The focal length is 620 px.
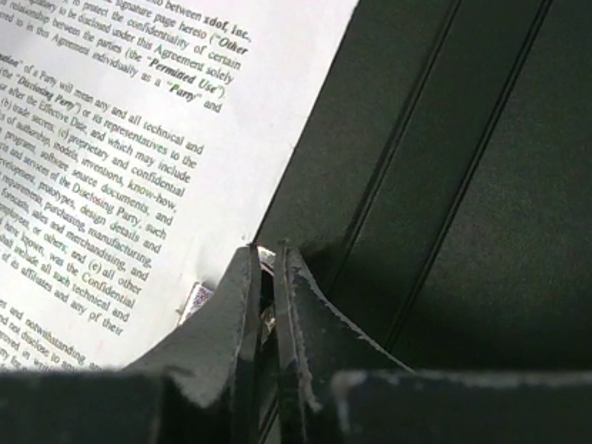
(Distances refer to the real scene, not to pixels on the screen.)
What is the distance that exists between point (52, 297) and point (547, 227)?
0.460 ft

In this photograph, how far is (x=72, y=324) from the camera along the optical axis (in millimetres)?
184

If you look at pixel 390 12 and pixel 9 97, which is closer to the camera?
pixel 390 12

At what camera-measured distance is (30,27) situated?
0.192 metres

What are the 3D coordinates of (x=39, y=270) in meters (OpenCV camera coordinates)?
(-0.079, 0.015, 0.188)

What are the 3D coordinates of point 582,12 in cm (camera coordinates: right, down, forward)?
(6.6, -4.8, 14.0)

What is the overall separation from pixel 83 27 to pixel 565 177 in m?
0.143

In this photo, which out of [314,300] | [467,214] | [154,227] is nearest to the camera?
[314,300]

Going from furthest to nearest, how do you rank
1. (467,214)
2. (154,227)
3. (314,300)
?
(154,227)
(467,214)
(314,300)

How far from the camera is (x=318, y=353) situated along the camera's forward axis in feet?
0.275

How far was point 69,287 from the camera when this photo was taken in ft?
0.605

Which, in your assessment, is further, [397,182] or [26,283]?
[26,283]

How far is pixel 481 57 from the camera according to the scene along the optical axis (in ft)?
0.484

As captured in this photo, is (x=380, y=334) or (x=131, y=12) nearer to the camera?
(x=380, y=334)

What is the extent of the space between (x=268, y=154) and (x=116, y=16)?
0.066 m

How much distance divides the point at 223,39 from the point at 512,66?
0.077 meters

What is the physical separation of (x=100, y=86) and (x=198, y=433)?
6.15 inches

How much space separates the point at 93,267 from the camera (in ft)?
0.596

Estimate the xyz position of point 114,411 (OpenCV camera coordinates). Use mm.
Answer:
(-10, 10, 33)

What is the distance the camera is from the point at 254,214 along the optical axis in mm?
166

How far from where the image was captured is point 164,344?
3.48 inches

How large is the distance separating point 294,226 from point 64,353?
3.23 inches

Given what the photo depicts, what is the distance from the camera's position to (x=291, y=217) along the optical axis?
0.533ft
